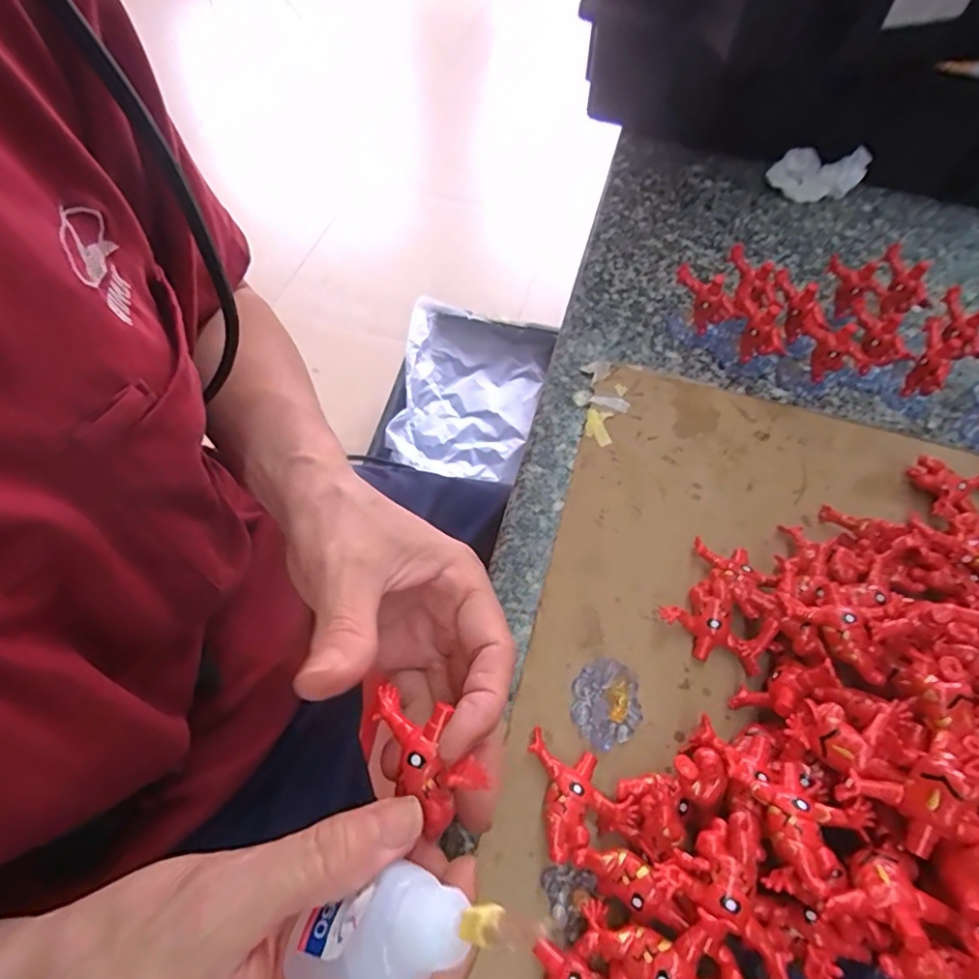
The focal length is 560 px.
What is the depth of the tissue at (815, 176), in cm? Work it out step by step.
Edge pixels: (765, 175), (866, 173)
Actual size ≈ 8.7 cm
Size in the image = √((866 - 765)² + (175 - 173)²) = 101 px
Distance from the camera = focal length · actual size / size in the image = 560 · 8.7 / 101 = 48.2 cm
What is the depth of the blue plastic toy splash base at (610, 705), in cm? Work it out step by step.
Edge pixels: (606, 657), (606, 751)
Actual size ≈ 4.3 cm
Size in the image = 751 - 657 = 94 px
Distance from the camera = focal length · actual size / size in the image = 560 · 4.3 / 94 = 25.6 cm
